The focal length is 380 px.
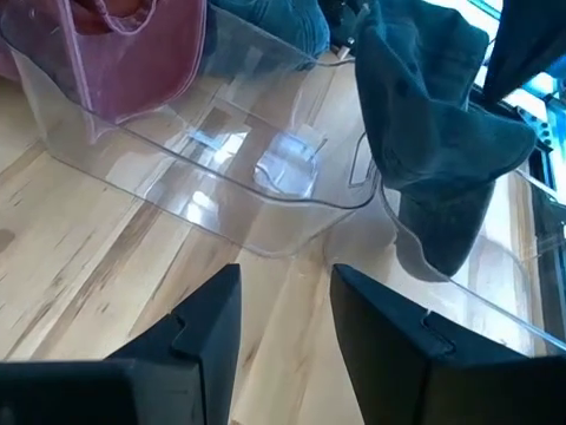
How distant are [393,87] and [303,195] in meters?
0.169

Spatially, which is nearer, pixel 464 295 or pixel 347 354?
pixel 347 354

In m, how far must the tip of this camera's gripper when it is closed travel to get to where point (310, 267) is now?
0.228

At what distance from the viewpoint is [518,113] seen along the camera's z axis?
61.7cm

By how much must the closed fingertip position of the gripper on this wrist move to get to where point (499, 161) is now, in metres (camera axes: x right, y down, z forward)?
(0.119, -0.048, 0.113)

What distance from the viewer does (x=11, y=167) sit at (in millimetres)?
273

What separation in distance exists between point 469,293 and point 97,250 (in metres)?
0.350

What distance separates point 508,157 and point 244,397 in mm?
222

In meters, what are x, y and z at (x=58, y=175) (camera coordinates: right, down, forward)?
(-0.176, -0.029, 0.285)

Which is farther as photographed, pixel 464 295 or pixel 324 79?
pixel 324 79

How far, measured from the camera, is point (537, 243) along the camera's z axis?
48.0cm

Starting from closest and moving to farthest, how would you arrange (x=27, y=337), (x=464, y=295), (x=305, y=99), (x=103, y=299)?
(x=27, y=337), (x=103, y=299), (x=464, y=295), (x=305, y=99)

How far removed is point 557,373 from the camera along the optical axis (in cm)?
3.9

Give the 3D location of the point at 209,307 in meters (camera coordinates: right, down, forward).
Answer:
(-0.015, 0.019, 0.075)

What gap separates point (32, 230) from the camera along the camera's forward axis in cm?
25.7

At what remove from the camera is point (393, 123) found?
223 mm

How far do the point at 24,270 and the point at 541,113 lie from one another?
0.758 m

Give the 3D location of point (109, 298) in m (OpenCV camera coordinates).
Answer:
(-0.121, 0.060, 0.256)

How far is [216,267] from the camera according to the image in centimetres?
30.0

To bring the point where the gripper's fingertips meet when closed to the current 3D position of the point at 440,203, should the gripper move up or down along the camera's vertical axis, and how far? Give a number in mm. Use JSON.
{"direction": "up", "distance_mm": 25}

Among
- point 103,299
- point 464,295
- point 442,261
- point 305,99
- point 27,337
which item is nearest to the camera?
point 27,337

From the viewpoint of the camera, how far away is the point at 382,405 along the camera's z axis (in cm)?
7.5

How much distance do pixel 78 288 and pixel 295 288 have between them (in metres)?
0.166

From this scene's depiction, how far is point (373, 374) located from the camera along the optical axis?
0.259 ft

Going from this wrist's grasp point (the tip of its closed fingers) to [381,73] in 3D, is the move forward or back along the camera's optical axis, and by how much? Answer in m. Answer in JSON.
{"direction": "forward", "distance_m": 0.114}

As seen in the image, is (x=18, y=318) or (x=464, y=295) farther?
(x=464, y=295)

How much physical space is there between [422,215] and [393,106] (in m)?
0.093
